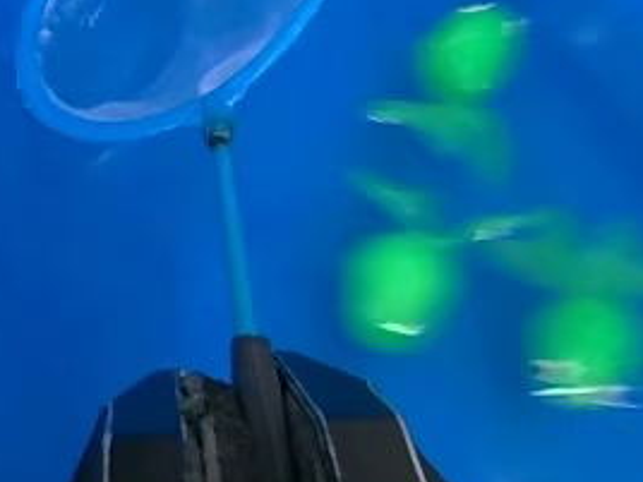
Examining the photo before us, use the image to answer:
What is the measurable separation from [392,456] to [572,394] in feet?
0.380

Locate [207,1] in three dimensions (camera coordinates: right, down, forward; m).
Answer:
(-0.022, -0.046, 0.184)

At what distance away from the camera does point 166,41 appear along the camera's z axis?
18.4 cm

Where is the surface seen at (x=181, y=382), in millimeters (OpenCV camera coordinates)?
(-12, 13, 82)

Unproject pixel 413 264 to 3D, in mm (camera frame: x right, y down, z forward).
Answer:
(17, 5, 181)

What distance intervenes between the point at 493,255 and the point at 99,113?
3.15 inches

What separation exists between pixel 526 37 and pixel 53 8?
9.9 centimetres

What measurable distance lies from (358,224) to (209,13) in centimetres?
5.0

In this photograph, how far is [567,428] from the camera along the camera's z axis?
0.580ft

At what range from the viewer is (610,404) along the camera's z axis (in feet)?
0.588

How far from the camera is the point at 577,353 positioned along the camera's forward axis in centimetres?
18.2

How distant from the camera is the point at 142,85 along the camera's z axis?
0.182m

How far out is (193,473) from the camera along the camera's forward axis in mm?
69

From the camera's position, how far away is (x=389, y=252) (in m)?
0.181

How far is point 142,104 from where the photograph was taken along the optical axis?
17.8cm

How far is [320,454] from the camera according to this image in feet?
0.234

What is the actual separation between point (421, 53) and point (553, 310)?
0.202ft

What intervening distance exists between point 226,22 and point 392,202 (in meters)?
0.048
